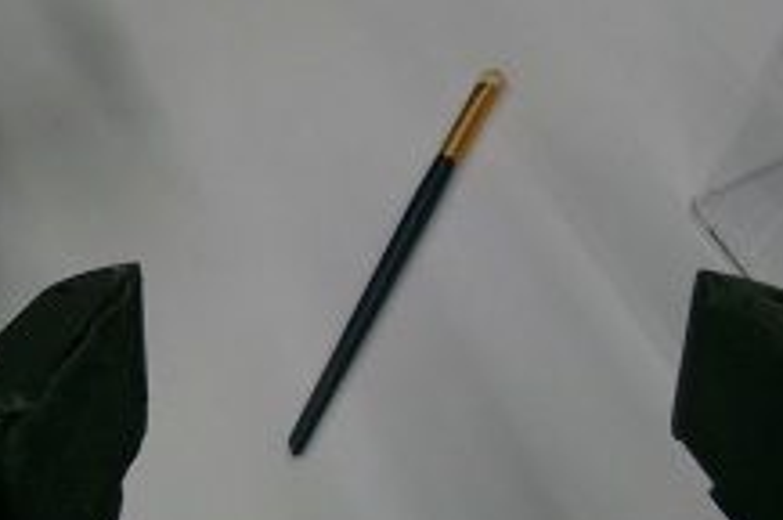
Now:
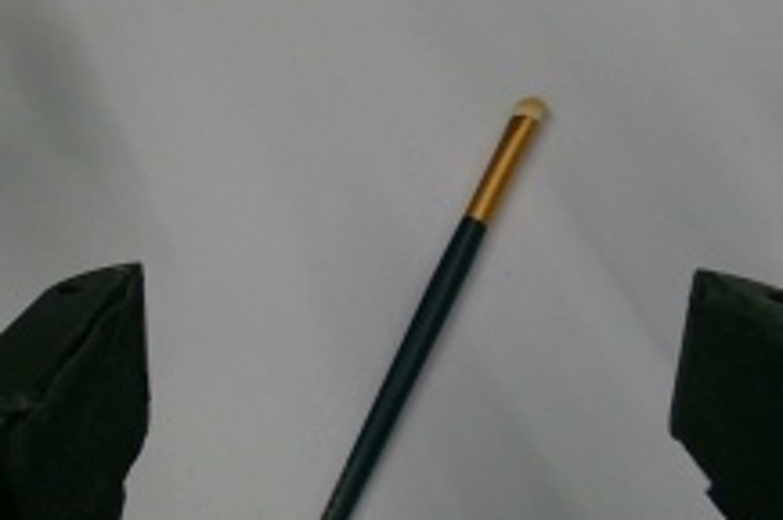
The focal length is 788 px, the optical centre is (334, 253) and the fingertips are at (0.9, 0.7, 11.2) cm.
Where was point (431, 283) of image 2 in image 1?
[403, 217]
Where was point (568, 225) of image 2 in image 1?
[520, 172]
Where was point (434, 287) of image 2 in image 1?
[410, 214]
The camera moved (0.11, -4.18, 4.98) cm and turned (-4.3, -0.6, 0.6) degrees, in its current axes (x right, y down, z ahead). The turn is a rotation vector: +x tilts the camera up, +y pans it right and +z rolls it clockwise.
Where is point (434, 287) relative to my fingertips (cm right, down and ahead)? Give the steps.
Same point in image 1: (410, 214)
Lens distortion: small
With the camera's turn undone = (410, 214) rotated by (4.3, 0.6, -0.6) degrees = (418, 153)
Parallax in y = 153 - 287 = -134 px
Pixels from centre = 153 - 253 = -100 px
Depth = (focal length * move down - pixels from centre * move ahead) / parallax = (788 * (-4.18) - (-100) * 4.98) / (-134) = (-3293.84 - (-498)) / (-134) = -2795.84 / (-134) = 20.9 cm
Right of the camera = (x - centre x) * depth / focal length = (434 - 334) * 20.9 / 788 = 2.7 cm
Down from the camera = (y - centre y) * depth / focal length = (287 - 253) * 20.9 / 788 = 0.9 cm
From the fingertips = (right, down, depth) - fingertips = (2.7, 0.9, 20.9) - (0.9, 0.7, 11.2) = (1.8, 0.2, 9.7) cm
Between the fingers? no
